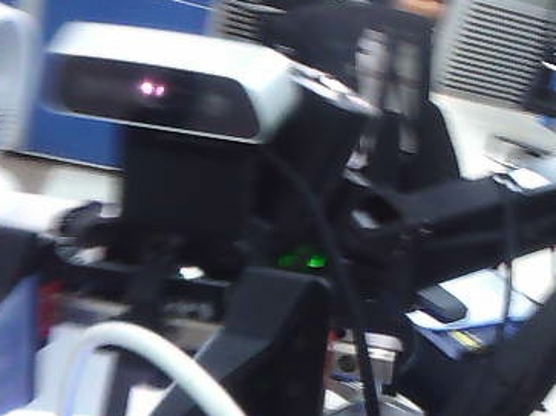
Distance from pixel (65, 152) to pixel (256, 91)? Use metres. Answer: 2.165
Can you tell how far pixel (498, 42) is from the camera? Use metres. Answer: 4.303
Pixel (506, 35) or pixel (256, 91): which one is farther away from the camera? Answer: pixel (506, 35)
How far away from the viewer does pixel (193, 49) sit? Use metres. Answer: 0.221
